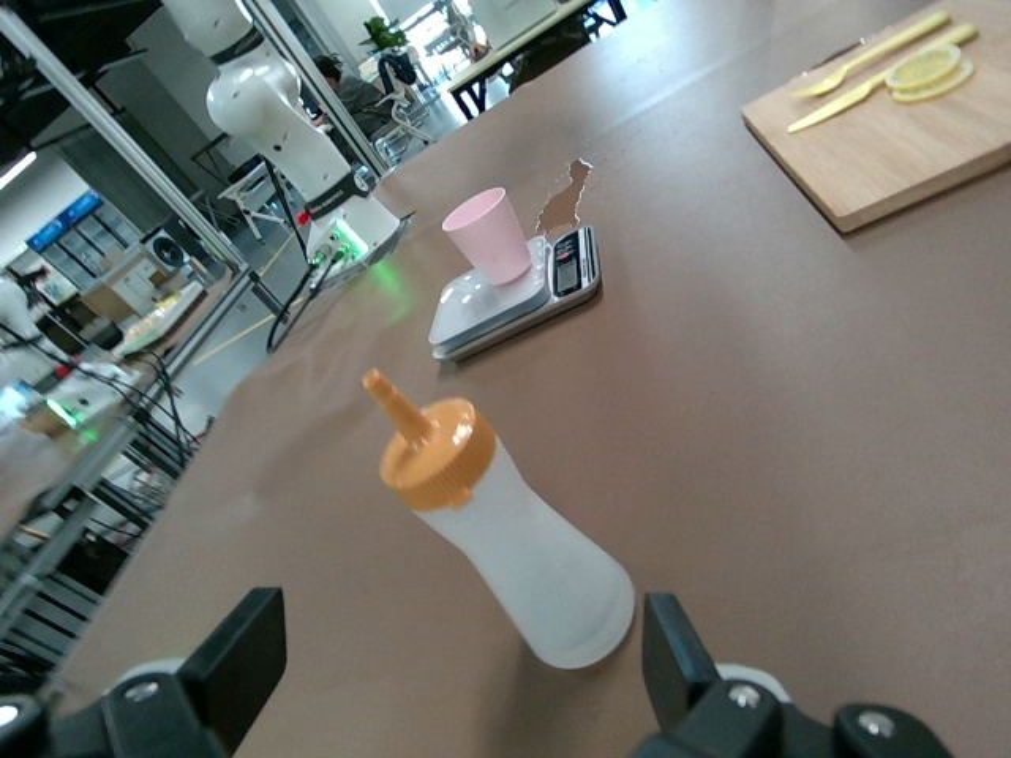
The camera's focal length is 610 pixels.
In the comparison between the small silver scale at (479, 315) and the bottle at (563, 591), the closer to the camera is the bottle.
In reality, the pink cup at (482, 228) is 64 millimetres wide.
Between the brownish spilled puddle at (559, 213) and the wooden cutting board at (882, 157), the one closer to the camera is the wooden cutting board.
